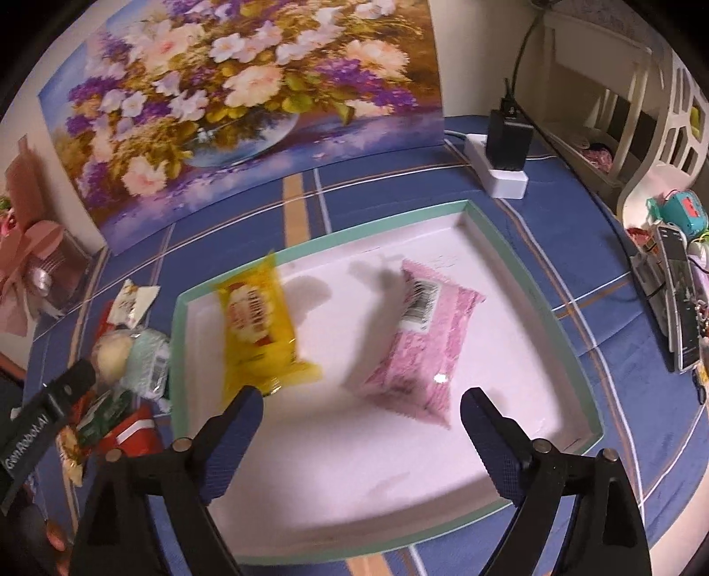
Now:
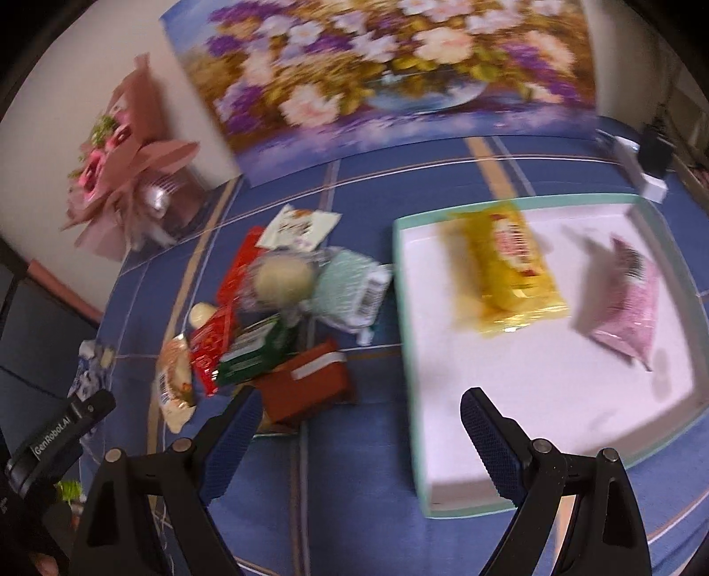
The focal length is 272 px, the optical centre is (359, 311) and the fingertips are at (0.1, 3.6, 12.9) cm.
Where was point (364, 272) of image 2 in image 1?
[154, 350]
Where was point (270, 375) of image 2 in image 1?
[104, 440]
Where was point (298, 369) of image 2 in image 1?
[120, 435]
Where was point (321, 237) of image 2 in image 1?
[143, 312]
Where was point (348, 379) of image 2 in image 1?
[153, 442]
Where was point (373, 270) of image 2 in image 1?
[160, 348]
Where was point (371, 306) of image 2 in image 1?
[158, 380]
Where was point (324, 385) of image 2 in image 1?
[134, 448]
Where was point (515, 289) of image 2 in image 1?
[245, 363]
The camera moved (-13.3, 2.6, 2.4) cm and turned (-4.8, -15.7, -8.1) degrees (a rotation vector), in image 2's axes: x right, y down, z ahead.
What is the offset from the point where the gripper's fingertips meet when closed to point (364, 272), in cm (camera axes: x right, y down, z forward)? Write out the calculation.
In image 1: (154, 350)
Lens distortion: too large to triangulate
Depth ≈ 21.5 cm
Right of the camera = (x − centre x) × depth / focal length = (364 − 359) × 21.5 / 272 = 0.4 cm
Down from the camera = (y − centre y) × depth / focal length = (272 − 311) × 21.5 / 272 = -3.1 cm
From the fingertips = (right, down, depth) − fingertips = (0.4, -3.1, 21.5) − (0.1, 3.6, 12.9) = (0.3, -6.7, 8.6) cm
Would closing now pinch that exact spot? no
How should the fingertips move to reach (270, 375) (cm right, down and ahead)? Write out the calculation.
In image 1: (104, 440)
Lens distortion: too large to triangulate
Depth ≈ 18.8 cm
Right of the camera ≈ -6.5 cm
Down from the camera ≈ 4.6 cm
From the fingertips = (right, down, depth) − fingertips = (-6.5, 4.6, 18.8) − (0.1, 3.6, 12.9) = (-6.6, 1.0, 5.9) cm
Would closing now pinch that exact spot? no
